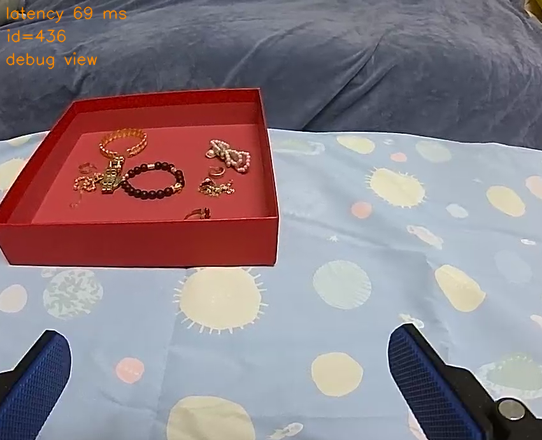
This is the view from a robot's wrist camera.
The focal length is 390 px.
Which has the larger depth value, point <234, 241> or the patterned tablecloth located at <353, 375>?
Point <234, 241>

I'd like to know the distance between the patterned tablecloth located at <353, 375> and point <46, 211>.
32.1 cm

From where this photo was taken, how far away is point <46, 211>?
34.9 cm

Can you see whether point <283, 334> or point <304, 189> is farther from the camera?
Point <304, 189>

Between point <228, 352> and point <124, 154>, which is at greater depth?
Point <124, 154>

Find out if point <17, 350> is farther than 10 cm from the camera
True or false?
True

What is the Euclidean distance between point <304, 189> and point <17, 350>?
29.4 cm

